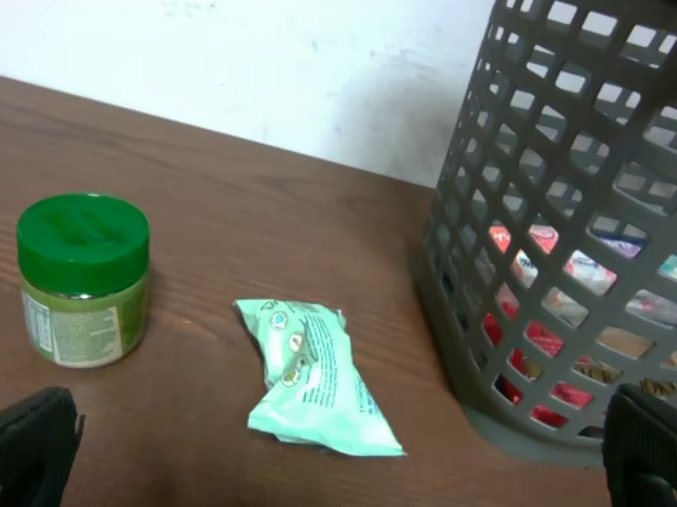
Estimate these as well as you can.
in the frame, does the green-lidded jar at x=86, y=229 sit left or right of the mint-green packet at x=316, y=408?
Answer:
left
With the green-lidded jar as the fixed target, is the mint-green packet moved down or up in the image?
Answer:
up
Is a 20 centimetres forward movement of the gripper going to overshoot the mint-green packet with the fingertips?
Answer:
yes
